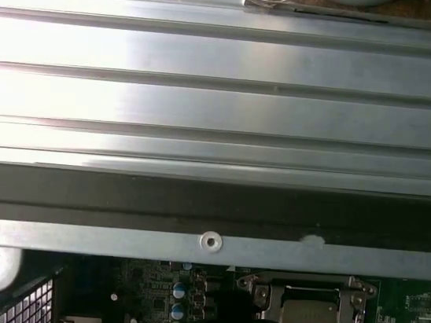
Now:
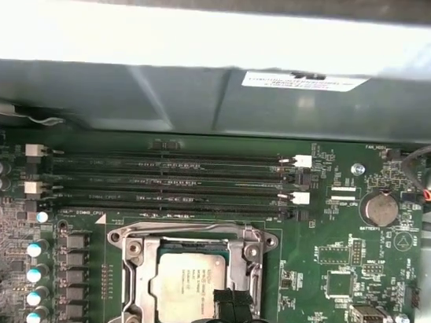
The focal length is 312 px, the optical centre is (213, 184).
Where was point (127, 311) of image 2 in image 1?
out of view
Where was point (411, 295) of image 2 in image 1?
out of view
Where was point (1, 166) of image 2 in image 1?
hidden
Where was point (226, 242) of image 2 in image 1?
[338, 291]
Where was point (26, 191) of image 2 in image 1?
hidden
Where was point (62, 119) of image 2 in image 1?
hidden
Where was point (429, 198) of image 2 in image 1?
out of view
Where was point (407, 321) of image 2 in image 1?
out of view
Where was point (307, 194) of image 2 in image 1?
hidden
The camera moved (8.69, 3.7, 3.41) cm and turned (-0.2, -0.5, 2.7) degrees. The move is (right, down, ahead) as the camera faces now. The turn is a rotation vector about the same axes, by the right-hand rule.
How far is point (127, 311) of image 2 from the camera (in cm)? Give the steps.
Same point in image 1: out of view, so can't triangulate
Depth by eye ≈ 18.9 cm
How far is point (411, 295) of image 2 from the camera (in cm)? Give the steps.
Same point in image 1: out of view, so can't triangulate
Depth by eye ≈ 19.9 cm
